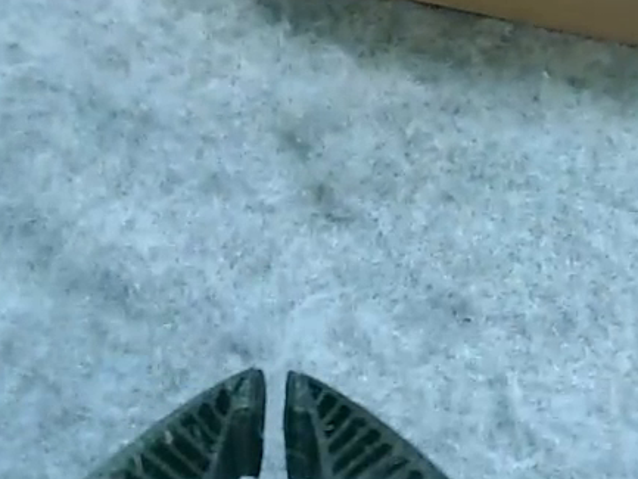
Q: How far off is point x=439, y=221 from whoever took this picture (cm)?
A: 18.5
Q: Tell me how far into the scene point x=118, y=236 sits, measured from the camera. (in cm)
A: 16.6
Q: Need depth of point x=274, y=143 from the camera. (in cm)
A: 18.5
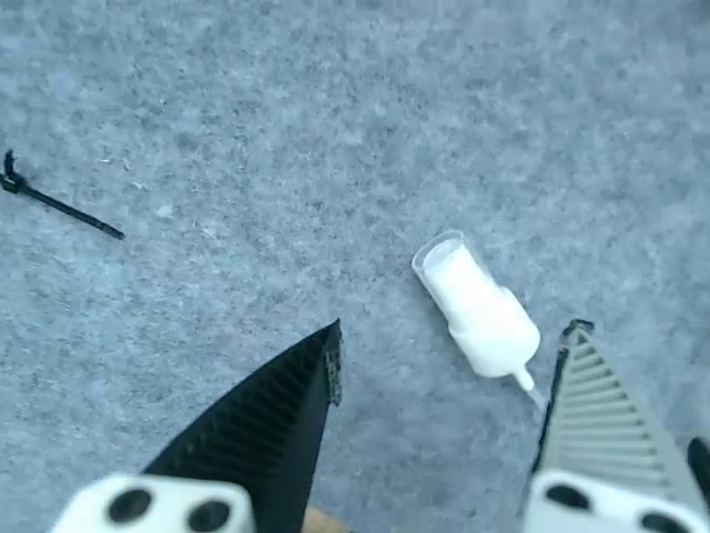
Q: How far off is point x=285, y=473 from whoever took this picture (cm)?
A: 9.1
Q: Tell me how far into the scene point x=234, y=49 sits, measured from the camera. (in cm)
A: 12.8
Q: Need depth of point x=375, y=189 from the camera. (in cm)
A: 14.2
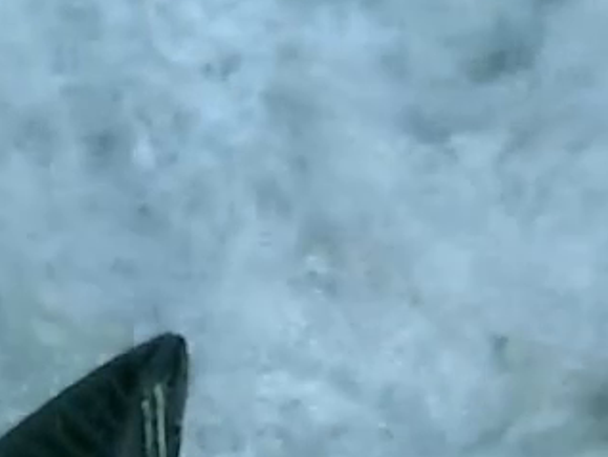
Q: How far off is point x=513, y=331 from whoever took this picture (cm)?
A: 12.3
Q: Tell me how far into the scene point x=197, y=333 sits, measured from the camera. (in cm)
A: 12.4
Q: Need depth of point x=23, y=52 from the camera. (in cm)
A: 10.4
